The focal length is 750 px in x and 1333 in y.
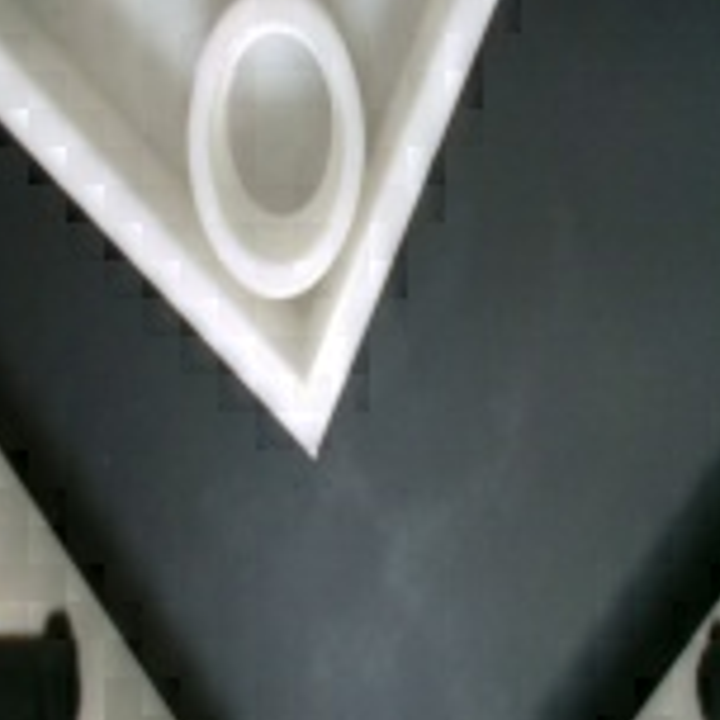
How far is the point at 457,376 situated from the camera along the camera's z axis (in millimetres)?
180

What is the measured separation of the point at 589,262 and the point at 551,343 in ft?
0.045

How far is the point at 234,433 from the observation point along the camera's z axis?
178 millimetres

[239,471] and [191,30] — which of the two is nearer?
[191,30]

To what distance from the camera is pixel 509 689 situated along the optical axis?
19.6 cm

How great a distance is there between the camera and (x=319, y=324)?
14.6 cm

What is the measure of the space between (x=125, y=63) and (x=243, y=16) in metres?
0.037

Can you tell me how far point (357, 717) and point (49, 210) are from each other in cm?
10.2

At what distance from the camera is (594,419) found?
0.184 meters

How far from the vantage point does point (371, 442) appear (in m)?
0.181

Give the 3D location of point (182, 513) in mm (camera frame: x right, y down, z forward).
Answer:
(-43, 21, 181)

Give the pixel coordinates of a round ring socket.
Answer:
(277, 125)

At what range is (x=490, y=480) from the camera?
7.29 inches

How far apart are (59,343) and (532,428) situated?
11.3cm

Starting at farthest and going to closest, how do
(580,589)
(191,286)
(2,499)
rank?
(580,589) > (2,499) > (191,286)

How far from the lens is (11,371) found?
0.563 feet

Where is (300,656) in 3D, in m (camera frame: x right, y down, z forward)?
(-0.015, 0.042, 0.190)

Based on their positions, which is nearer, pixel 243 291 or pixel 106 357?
pixel 243 291
